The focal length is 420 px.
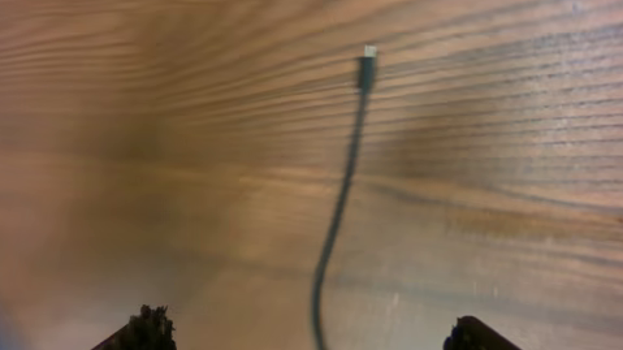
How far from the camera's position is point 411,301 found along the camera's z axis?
283 millimetres

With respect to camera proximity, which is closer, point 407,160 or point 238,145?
point 407,160

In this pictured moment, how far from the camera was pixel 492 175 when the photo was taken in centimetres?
25.5

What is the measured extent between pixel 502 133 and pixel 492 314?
114mm

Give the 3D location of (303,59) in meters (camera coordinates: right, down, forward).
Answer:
(-0.005, -0.080, 0.293)

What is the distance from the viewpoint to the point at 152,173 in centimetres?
35.6

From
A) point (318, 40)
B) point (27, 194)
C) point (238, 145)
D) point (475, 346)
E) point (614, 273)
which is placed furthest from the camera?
point (27, 194)

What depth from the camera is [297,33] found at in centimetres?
29.3

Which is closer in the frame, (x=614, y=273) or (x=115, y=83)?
(x=614, y=273)

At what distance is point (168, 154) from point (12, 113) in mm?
193

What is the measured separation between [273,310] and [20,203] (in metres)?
0.293

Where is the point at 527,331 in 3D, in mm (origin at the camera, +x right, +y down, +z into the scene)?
(134, 97, 257)

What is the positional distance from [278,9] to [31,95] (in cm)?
26.7

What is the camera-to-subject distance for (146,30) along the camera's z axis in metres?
0.341

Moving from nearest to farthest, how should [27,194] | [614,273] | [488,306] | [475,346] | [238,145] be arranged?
1. [475,346]
2. [614,273]
3. [488,306]
4. [238,145]
5. [27,194]

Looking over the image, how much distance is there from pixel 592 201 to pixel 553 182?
0.074 ft

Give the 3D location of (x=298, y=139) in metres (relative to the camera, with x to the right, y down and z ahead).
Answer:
(-0.009, -0.025, 0.301)

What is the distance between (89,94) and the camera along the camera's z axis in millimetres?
373

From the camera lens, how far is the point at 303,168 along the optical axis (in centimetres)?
30.2

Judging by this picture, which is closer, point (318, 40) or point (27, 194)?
point (318, 40)

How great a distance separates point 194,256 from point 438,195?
203 mm

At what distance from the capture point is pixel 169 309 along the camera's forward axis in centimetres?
36.7

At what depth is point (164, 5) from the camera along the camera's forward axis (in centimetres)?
33.2
